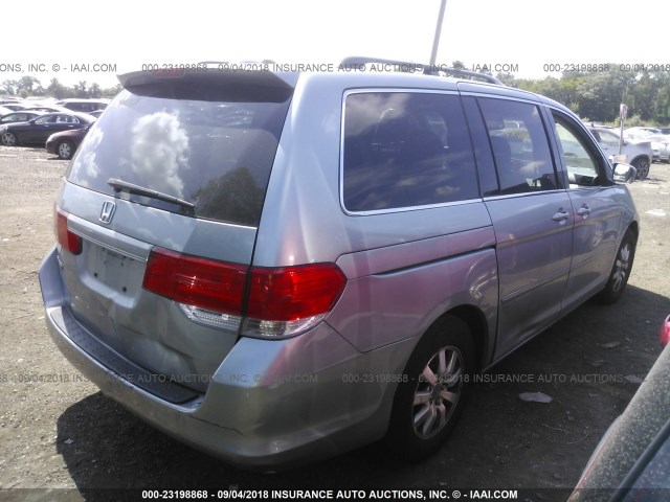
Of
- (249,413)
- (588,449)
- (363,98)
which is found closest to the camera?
(249,413)

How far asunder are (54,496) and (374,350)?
164cm

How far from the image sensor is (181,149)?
230 centimetres

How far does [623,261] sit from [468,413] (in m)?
2.87

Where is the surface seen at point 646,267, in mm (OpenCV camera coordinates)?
(3844, 200, 6633)

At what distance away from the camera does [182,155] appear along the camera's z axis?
228cm

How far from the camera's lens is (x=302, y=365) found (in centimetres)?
199

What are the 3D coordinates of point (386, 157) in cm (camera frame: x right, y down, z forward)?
(24, -43, 246)

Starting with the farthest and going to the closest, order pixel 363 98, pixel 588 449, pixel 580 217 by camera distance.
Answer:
pixel 580 217 → pixel 588 449 → pixel 363 98

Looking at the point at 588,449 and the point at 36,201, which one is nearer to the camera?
the point at 588,449

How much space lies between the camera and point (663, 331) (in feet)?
7.99

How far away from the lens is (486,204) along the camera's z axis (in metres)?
2.92

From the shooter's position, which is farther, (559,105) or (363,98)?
(559,105)

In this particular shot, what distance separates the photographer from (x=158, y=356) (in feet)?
7.38

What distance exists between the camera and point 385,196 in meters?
2.37

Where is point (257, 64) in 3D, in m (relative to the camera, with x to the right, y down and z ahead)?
(-0.34, -0.81, 2.32)

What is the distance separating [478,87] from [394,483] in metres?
2.26

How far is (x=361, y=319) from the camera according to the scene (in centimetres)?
215

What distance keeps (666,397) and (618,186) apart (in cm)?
403

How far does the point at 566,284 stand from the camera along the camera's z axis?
3891 millimetres

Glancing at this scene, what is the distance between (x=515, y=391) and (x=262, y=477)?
1.82 metres

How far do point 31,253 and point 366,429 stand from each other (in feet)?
16.6

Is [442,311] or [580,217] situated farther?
[580,217]
